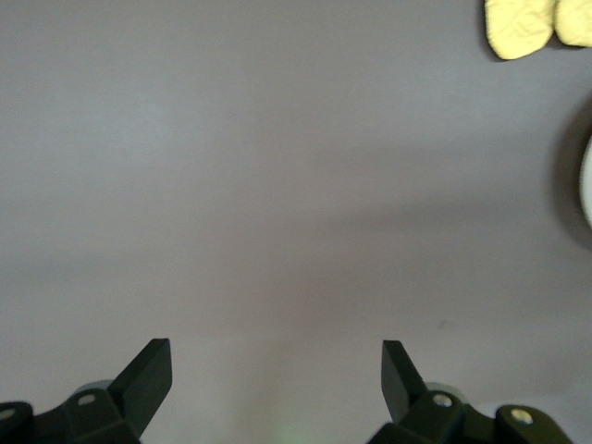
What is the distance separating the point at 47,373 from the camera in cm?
58.7

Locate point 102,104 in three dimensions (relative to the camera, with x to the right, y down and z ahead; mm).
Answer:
(-273, -168, 493)

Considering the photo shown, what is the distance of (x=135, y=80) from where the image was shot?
1.603 feet

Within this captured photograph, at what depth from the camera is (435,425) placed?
0.095 m

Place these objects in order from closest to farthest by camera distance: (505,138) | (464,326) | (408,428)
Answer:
(408,428) → (505,138) → (464,326)

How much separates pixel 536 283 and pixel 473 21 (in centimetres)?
42.8

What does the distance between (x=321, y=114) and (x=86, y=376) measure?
1.869ft

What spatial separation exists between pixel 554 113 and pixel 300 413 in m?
0.643

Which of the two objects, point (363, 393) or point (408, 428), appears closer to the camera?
point (408, 428)

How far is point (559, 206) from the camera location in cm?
57.2

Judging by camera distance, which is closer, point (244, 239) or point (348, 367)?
point (244, 239)

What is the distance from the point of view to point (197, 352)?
23.41 inches

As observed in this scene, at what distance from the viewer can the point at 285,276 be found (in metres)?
0.570

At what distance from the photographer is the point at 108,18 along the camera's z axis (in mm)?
468

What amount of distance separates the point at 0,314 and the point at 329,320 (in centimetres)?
52.0

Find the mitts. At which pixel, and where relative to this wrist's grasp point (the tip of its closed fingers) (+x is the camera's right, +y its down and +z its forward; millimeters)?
(536, 26), offset (336, -336, 323)

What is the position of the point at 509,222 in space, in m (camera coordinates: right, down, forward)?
(0.339, -0.006, 0.573)

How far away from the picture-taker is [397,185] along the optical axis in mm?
547
